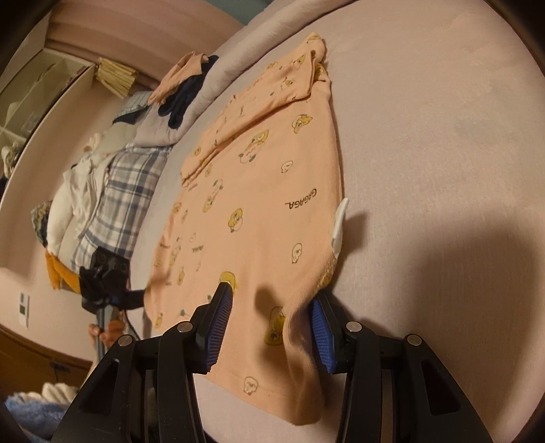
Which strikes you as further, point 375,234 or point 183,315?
point 183,315

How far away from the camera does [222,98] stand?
371 millimetres

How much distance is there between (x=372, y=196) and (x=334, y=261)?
0.04 m

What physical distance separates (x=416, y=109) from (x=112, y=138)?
1095mm

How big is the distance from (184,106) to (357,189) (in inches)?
22.96

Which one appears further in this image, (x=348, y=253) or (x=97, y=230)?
(x=97, y=230)

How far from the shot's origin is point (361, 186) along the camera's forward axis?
97mm

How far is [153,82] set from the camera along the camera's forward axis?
31.01 inches

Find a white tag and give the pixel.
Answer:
(339, 220)

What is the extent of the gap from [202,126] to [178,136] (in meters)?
0.24

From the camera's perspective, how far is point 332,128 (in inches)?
4.50

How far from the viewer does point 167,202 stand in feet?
1.22

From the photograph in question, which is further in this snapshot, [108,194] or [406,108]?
[108,194]

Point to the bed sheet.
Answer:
(443, 136)

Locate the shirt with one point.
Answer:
(259,191)

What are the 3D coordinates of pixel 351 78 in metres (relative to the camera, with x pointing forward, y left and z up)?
(0.119, -0.060, 0.121)

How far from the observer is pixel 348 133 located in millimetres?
110

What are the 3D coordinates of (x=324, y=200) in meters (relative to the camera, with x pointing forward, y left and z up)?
(0.102, -0.026, 0.018)

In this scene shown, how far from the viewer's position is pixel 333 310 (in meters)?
0.08

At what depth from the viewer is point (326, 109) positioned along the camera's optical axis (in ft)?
0.40
